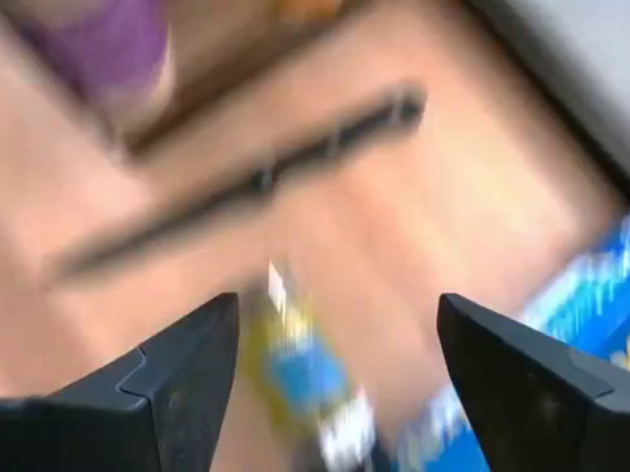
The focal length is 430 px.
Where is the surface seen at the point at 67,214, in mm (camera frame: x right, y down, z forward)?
(-124, -11, 207)

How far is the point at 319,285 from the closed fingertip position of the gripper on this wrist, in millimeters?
110

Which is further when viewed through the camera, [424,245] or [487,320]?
[424,245]

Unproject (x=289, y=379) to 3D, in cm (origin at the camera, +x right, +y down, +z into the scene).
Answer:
(-1.1, 6.0, 17.5)

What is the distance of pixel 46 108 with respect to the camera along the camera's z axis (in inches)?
8.36

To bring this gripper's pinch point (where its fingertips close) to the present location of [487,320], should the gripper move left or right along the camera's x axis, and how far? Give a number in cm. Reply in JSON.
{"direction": "right", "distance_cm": 2.8}

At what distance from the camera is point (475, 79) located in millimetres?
249

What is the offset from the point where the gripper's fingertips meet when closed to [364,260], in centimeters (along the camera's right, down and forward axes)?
(1.9, -0.6, 11.5)

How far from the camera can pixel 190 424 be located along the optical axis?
0.07m

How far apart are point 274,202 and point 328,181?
3.1cm

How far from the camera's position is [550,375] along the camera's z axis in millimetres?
66

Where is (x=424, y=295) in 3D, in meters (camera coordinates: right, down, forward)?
(0.058, 0.032, 0.226)

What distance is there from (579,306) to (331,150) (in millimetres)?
143

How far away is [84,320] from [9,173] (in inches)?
3.27

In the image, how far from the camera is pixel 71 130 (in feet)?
0.70

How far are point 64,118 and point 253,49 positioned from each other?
10.6 cm

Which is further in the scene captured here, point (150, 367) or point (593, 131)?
point (593, 131)

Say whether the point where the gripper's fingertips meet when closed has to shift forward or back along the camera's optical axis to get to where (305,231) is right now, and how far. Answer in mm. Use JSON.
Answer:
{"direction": "forward", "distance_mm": 113}

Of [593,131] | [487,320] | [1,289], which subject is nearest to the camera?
[487,320]

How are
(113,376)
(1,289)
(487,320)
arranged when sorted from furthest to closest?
1. (1,289)
2. (487,320)
3. (113,376)

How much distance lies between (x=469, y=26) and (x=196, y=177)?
18.2cm

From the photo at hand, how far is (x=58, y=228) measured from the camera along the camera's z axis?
20.5 cm

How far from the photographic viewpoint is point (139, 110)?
17.3cm

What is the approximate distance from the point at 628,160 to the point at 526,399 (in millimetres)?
225

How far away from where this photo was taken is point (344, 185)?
22.8 centimetres

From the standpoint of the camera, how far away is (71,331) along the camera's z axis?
19.9 centimetres

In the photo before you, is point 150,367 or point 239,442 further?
point 239,442
